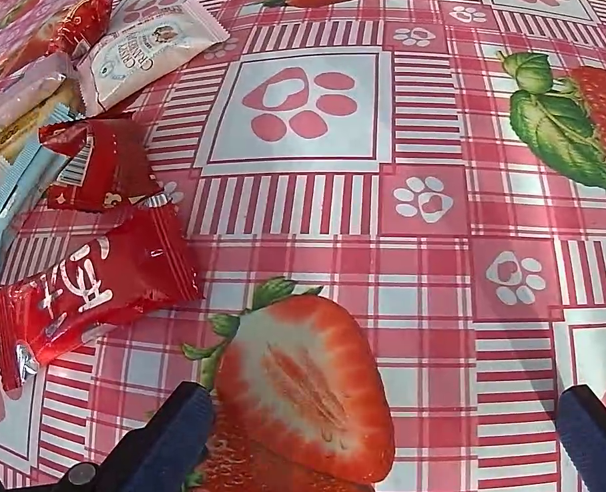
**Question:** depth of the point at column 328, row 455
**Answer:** 0.102m

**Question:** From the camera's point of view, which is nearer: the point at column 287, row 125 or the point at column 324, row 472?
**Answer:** the point at column 324, row 472

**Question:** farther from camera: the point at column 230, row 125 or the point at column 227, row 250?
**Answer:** the point at column 230, row 125

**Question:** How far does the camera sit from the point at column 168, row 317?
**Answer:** 0.129m

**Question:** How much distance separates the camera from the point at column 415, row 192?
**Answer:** 0.133m

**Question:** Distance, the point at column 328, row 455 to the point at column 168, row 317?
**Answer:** 0.066m

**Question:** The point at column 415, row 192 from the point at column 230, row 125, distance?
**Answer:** 0.079m

